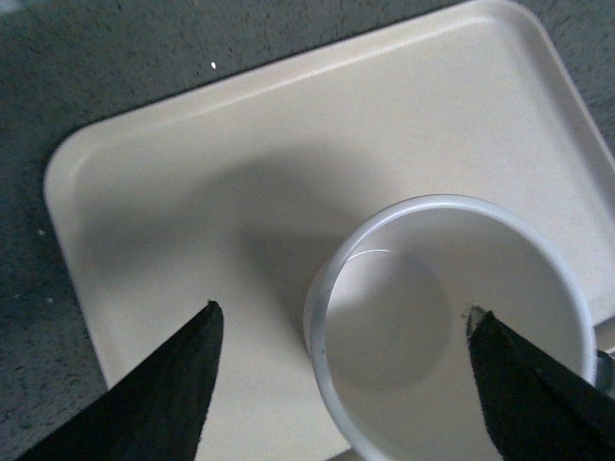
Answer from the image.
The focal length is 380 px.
What's the camera depth reading for the spot at pixel <476, 142>, in mm? Roughly is fine. Answer: 225
Depth estimate for the spot at pixel <212, 87>, please. Report lengths in mm. Roughly is fine. Answer: 213
Need depth of the spot at pixel <45, 150> from the camera. Report lengths in mm. Roughly is fine. Answer: 201
What is the distance between the camera and the spot at pixel <414, 338>, in mm? Roughly is fine. Answer: 194
